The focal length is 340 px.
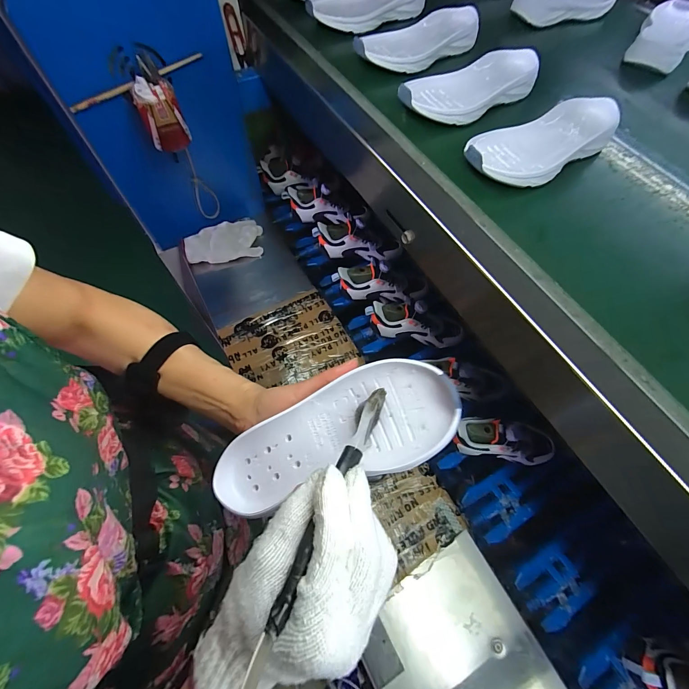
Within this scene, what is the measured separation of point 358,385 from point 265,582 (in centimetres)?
15.3

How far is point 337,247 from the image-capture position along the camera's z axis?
0.811m

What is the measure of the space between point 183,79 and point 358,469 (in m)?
0.718

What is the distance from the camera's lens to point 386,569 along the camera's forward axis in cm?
21.1

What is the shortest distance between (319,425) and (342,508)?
0.318 feet

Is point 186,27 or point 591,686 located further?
point 186,27

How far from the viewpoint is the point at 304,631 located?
0.175 metres

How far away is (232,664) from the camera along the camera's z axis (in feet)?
0.658

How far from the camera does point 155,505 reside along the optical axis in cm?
33.0

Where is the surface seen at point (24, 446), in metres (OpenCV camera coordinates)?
(-0.166, 0.053, 0.175)

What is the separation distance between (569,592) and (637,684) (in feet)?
0.405

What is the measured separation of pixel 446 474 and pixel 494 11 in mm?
965

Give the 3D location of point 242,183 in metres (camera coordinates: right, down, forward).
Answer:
(-0.248, -0.392, 0.822)

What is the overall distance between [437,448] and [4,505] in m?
0.246

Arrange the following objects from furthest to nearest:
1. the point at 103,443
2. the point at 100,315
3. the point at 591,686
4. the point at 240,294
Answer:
the point at 240,294 > the point at 591,686 > the point at 100,315 > the point at 103,443

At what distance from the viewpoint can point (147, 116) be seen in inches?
21.60

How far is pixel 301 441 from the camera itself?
0.299 metres

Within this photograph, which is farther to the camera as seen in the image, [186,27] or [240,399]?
[186,27]

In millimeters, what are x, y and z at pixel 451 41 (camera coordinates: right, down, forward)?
(161, -456, 507)

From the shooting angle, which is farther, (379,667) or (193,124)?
(193,124)

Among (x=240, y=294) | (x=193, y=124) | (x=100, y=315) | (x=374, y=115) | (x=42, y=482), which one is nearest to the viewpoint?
(x=42, y=482)

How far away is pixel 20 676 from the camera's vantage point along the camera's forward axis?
0.147 metres

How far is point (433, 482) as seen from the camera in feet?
1.957
